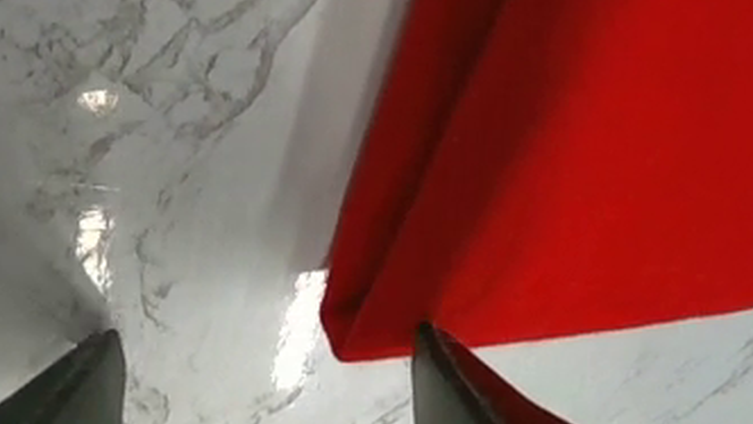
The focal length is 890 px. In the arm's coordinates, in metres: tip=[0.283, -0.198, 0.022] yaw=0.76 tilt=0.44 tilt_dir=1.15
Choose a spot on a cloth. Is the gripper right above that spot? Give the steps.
Cloth: at (686, 89)
Spot straight below the gripper: (234, 302)
Error right in the picture ≈ 0.084 m
Error up in the picture ≈ 0.028 m
Picture right, in the arm's axes = (cos(yaw), sin(yaw)) = (cos(0.76), sin(0.76)) = (0.725, 0.689)
Picture up, in the arm's axes = (-sin(yaw), cos(yaw)) = (-0.689, 0.725)
Move = error right × picture right + error up × picture up = 0.084 × (0.725, 0.689) + 0.028 × (-0.689, 0.725) = (0.042, 0.078) m
New position = tip + move = (0.283, -0.198) + (0.042, 0.078) = (0.325, -0.120) m
Length of the move = √(0.042² + 0.078²) = 0.089 m
Lined up (within 0.02 m)? 0.089 ≥ 0.02, so no
